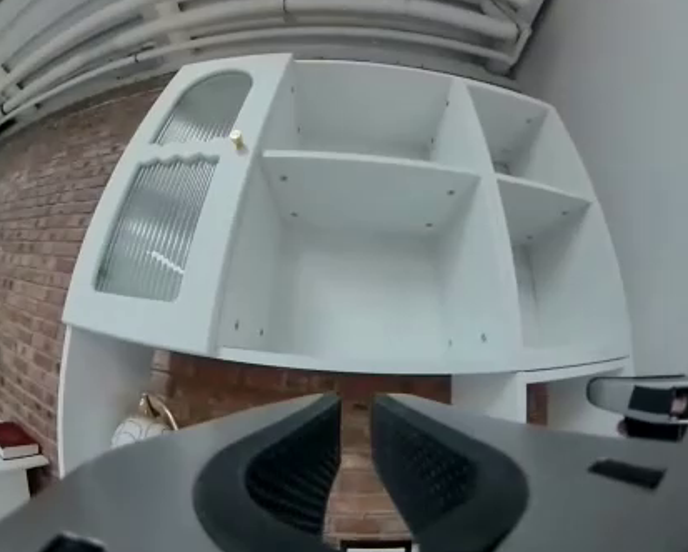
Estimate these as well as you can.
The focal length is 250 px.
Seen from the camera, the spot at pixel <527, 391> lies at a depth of 22.1 inches.
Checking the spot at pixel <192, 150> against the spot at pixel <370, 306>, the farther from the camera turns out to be the spot at pixel <370, 306>.
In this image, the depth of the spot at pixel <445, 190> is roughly 17.5 inches.
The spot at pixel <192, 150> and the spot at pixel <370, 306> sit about 18.7 inches from each other.
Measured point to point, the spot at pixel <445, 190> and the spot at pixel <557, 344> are 17.9 inches apart.
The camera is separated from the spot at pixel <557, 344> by 18.8 inches.
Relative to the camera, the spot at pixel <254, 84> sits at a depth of 17.1 inches.
